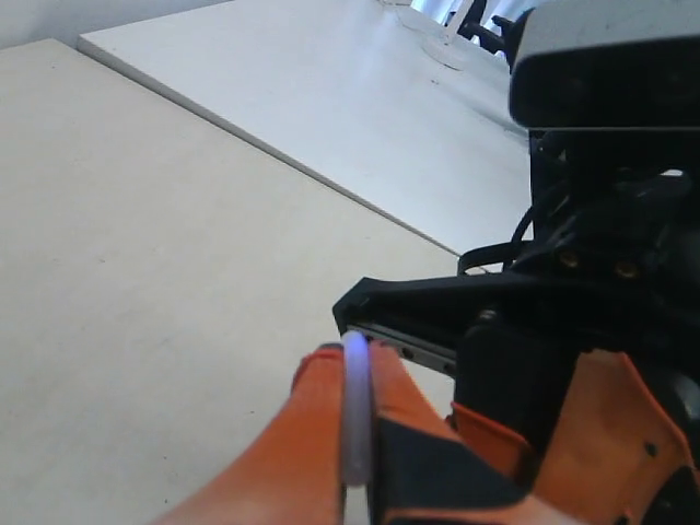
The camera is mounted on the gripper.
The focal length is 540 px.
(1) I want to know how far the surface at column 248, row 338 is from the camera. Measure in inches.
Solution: 17.6 in from the camera.
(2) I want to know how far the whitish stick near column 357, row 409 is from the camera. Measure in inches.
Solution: 3.6 in from the camera.
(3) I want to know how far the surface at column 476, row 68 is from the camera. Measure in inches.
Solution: 62.9 in from the camera.
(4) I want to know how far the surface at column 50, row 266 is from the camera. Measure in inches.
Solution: 17.0 in from the camera.
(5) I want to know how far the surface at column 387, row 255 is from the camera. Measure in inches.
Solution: 24.3 in from the camera.
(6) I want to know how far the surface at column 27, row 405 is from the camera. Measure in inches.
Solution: 13.6 in from the camera.
